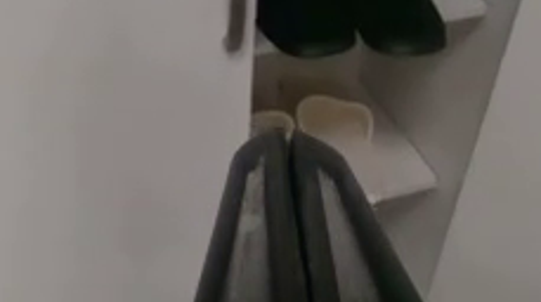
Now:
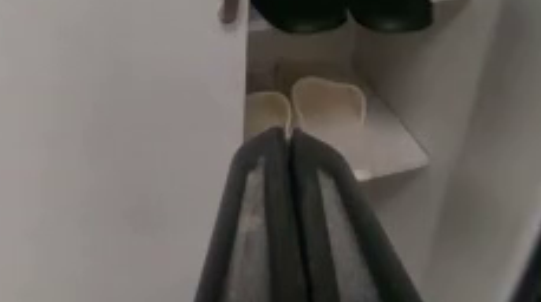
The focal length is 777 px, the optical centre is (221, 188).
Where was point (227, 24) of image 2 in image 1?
[233, 52]
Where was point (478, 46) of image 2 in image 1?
[491, 66]
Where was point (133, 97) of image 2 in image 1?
[133, 126]
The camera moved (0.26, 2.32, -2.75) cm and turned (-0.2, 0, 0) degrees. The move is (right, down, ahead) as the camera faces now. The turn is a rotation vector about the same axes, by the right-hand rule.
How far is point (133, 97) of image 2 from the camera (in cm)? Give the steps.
In image 1: (133, 126)
Lens distortion: small
With the camera's turn undone = (133, 126) rotated by (0.2, 0, 0) degrees = (133, 123)
Parallax in y = 123 - 97 = 26 px
Pixels from centre = 123 - 188 = -65 px
Depth = (focal length × move down - pixels from centre × move ahead) / parallax = (777 × 2.32 - (-65) × (-2.75)) / 26 = (1802.64 - 178.75) / 26 = 1623.89 / 26 = 62.5 cm
